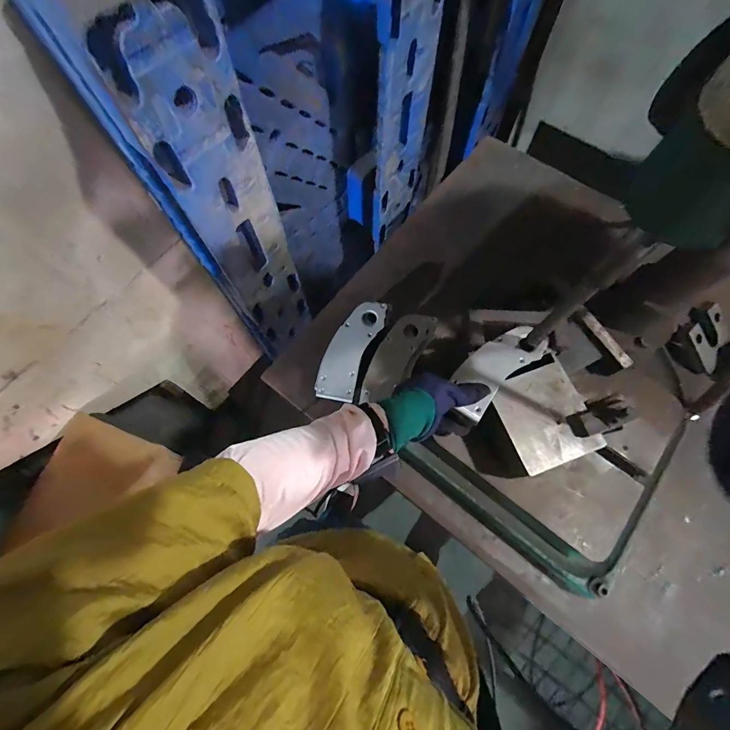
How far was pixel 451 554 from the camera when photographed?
1.21m

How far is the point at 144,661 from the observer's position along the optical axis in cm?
16.9

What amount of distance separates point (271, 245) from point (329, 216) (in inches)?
13.69

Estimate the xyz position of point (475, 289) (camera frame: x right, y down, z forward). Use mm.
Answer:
(230, -156, 746)

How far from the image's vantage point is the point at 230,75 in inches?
16.96

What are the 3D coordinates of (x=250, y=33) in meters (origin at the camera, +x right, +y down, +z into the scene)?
(-0.172, -0.498, 0.539)

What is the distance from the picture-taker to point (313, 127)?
0.72 metres

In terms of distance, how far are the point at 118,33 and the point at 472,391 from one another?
20.88 inches

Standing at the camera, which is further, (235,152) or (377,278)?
(377,278)

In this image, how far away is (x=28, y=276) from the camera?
577 millimetres

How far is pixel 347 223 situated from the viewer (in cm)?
104.5

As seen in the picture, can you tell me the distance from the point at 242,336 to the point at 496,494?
0.90 metres

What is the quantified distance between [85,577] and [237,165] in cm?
52.1

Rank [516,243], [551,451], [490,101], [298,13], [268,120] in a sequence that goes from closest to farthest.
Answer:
[551,451], [298,13], [268,120], [516,243], [490,101]

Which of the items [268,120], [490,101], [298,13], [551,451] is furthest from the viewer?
[490,101]

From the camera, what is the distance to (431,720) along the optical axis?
0.20 metres

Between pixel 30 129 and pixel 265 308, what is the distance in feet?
1.48

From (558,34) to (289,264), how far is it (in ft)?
3.39

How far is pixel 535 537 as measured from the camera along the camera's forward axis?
526 mm

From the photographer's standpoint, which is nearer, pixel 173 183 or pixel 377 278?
pixel 173 183

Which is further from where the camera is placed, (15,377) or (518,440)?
(15,377)

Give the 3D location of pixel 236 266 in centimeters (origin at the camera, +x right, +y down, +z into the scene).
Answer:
(-24.0, -18.3, 67.0)

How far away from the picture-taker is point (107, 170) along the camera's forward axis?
0.56 metres
